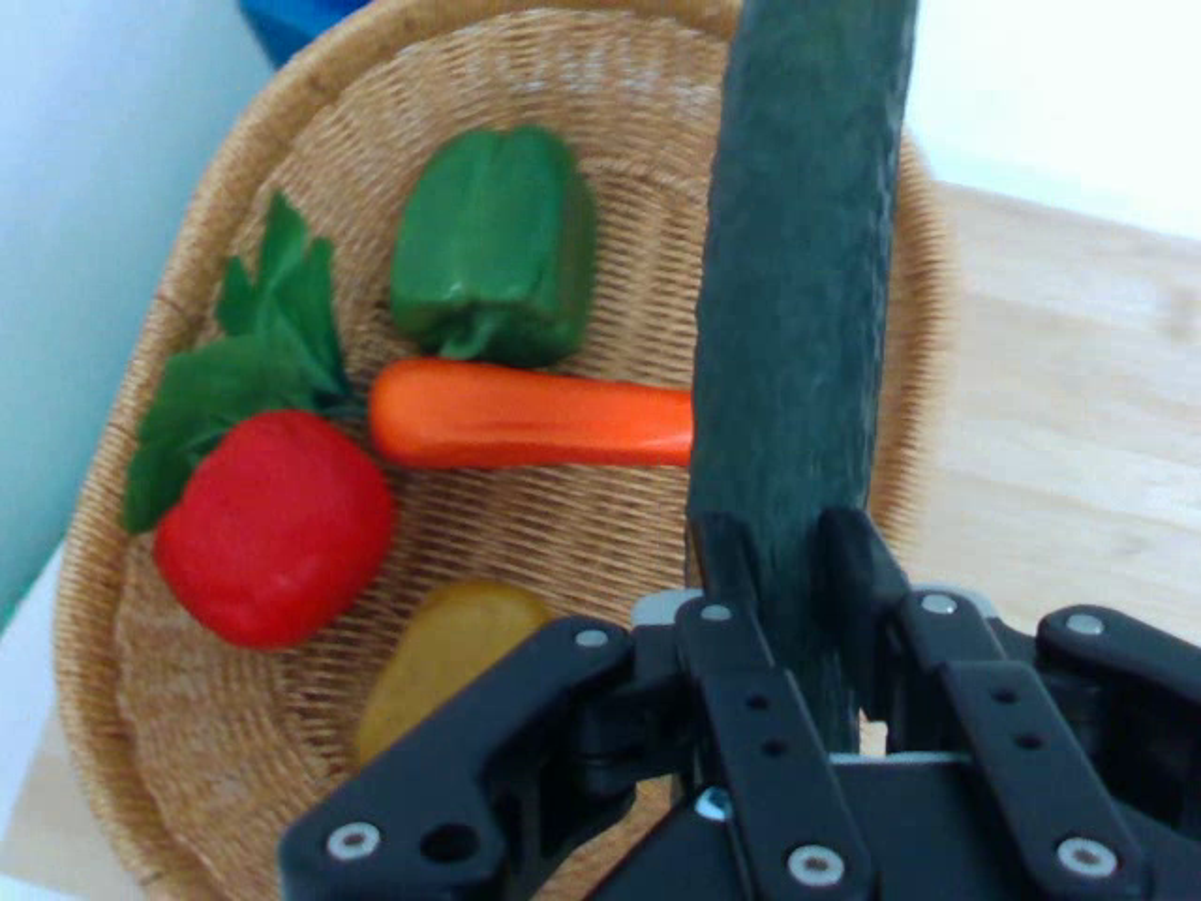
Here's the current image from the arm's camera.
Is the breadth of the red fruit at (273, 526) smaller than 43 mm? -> no
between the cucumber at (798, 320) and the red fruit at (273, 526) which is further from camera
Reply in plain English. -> Of the cucumber at (798, 320) and the red fruit at (273, 526), the one farther from the camera is the red fruit.
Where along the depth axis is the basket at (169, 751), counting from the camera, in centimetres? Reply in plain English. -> The basket at (169, 751) is at a depth of 39.1 cm.
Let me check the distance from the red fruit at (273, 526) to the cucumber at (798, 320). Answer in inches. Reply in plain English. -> Between the red fruit at (273, 526) and the cucumber at (798, 320), the distance is 9.3 in.
